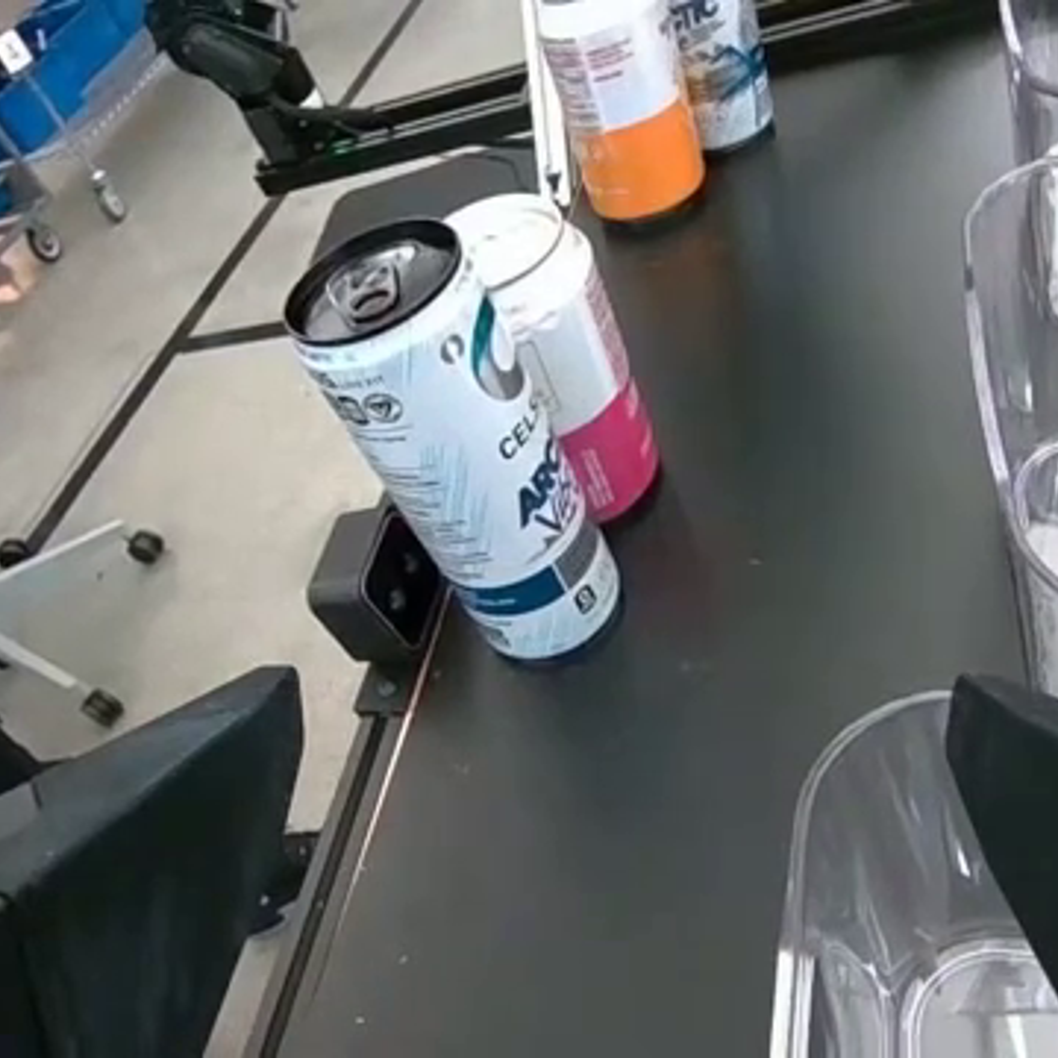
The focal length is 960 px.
Q: If the picture were reflected across its vertical centre line, is the white-and-orange aluminium can at x=609, y=48 then to the right or left of the white-and-blue can at x=401, y=339?
A: Left
Q: With view-space z negative in front of the camera, would the pink can at x=530, y=254 or the white-and-orange aluminium can at x=609, y=48 have a z of greater magnitude? Answer the pink can at x=530, y=254 or the white-and-orange aluminium can at x=609, y=48.
A: The white-and-orange aluminium can
Q: Viewing this image upside down (turned, not mirrored), which side of the white-and-blue can at x=401, y=339 is the white-and-orange aluminium can at x=609, y=48 on, right or left?
A: Left
